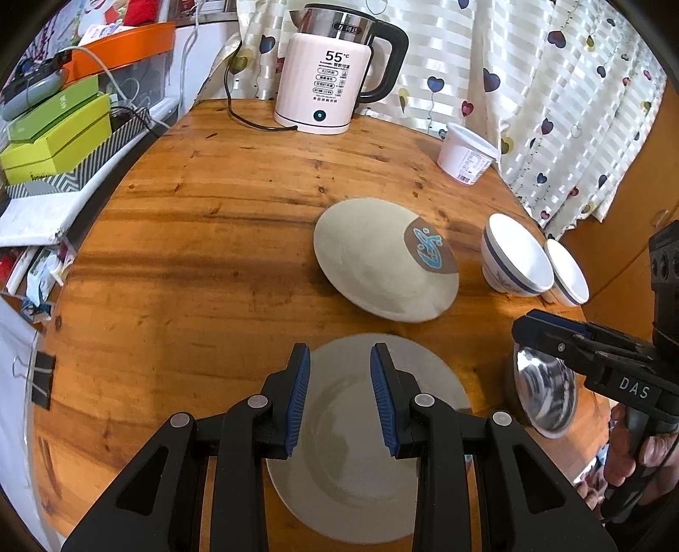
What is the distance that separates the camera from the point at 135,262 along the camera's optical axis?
0.615ft

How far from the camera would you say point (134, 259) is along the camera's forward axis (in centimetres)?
18.8

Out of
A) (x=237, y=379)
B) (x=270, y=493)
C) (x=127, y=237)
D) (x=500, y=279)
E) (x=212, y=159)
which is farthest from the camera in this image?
(x=212, y=159)

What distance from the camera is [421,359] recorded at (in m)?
0.177

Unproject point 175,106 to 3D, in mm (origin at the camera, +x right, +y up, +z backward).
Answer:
(-387, 424, -422)

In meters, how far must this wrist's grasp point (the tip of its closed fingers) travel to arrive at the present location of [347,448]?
0.078

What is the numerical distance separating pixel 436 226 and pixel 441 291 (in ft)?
0.408

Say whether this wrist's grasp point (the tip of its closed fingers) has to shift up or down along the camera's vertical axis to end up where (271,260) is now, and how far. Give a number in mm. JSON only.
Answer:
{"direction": "up", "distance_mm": 57}

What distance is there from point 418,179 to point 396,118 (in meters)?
0.282

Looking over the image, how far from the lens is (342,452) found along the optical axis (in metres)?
0.148

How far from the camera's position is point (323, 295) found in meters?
0.219

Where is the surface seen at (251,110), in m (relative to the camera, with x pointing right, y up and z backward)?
(-0.172, 0.348, -0.415)

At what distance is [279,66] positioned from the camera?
1.341 feet

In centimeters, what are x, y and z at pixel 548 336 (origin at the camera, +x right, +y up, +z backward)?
(13.0, -3.1, -11.9)

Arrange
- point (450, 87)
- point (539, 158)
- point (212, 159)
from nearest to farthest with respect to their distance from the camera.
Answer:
point (212, 159) < point (450, 87) < point (539, 158)

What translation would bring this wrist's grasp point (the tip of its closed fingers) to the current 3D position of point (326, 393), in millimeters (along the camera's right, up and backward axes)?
(-7, -39, -36)

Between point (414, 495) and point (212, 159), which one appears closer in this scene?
point (414, 495)

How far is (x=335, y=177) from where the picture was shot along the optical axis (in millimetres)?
323

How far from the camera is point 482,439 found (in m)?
0.061

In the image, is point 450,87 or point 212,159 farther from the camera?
point 450,87

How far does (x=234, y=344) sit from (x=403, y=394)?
13.6cm

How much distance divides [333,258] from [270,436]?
6.79 inches

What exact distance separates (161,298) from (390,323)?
0.195m

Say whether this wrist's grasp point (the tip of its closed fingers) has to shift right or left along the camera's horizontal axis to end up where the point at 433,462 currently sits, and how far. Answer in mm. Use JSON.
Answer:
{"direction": "right", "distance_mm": 25}

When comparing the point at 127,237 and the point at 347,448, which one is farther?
the point at 127,237

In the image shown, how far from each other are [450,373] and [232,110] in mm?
555

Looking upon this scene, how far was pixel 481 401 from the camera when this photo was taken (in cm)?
19.6
